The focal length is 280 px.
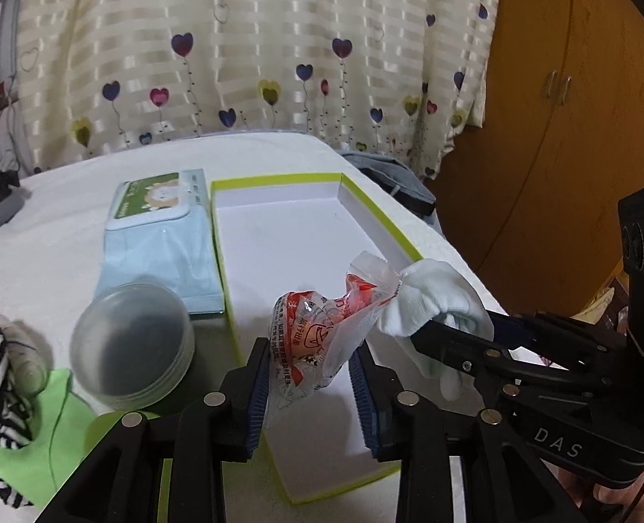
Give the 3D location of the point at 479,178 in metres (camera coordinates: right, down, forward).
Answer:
(0.547, -0.291, 0.841)

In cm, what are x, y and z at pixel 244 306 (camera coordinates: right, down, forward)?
(-5.6, 3.3, 19.8)

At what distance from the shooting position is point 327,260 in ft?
0.82

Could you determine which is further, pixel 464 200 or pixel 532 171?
pixel 464 200

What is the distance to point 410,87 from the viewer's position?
0.75 metres

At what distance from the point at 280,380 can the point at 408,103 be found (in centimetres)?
93.4

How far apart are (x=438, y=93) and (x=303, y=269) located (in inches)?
33.17

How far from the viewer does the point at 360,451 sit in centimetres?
13.3

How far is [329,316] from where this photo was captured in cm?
10.9

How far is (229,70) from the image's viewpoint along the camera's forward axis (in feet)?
1.67

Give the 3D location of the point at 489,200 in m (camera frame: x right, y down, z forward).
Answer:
(0.573, -0.213, 0.825)

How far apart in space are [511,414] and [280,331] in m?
0.10

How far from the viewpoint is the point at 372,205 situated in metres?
0.28

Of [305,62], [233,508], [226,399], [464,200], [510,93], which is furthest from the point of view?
[464,200]

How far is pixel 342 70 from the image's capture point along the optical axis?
2.247 feet

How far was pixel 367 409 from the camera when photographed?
0.258ft

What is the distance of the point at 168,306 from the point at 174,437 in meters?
0.08

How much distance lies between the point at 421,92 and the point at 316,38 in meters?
0.42

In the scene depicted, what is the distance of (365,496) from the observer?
0.374ft

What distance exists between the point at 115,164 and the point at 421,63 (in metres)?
0.88

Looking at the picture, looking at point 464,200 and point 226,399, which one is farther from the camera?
point 464,200

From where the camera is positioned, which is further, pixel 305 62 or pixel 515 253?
pixel 515 253

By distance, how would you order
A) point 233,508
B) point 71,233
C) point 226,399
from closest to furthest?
point 226,399 < point 233,508 < point 71,233
